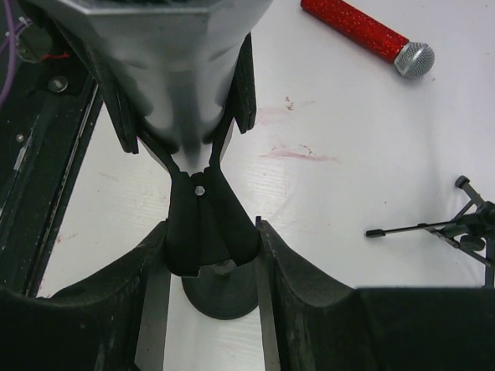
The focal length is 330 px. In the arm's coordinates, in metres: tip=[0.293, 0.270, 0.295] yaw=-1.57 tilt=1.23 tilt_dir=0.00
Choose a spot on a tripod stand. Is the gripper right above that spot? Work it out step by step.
Tripod stand: pixel (475, 226)
Spot straight below the gripper: (215, 229)
Error right in the image ≈ 0.267 m
Error up in the image ≈ 0.045 m
Image right, in the arm's axes = (cos(yaw), sin(yaw)) = (cos(-1.57), sin(-1.57)) = (0.001, -1.000)
Image up, in the arm's axes = (-sin(yaw), cos(yaw)) = (1.000, 0.001)
Move = error right × image right + error up × image up = 0.267 × (0.001, -1.000) + 0.045 × (1.000, 0.001) = (0.045, -0.267) m
Target = tip + move = (0.293, 0.270) + (0.045, -0.267) = (0.338, 0.003) m
Distance to move = √(0.045² + (-0.267)²) = 0.271 m
Lined up (within 0.02 m)? 0.271 ≥ 0.02, so no
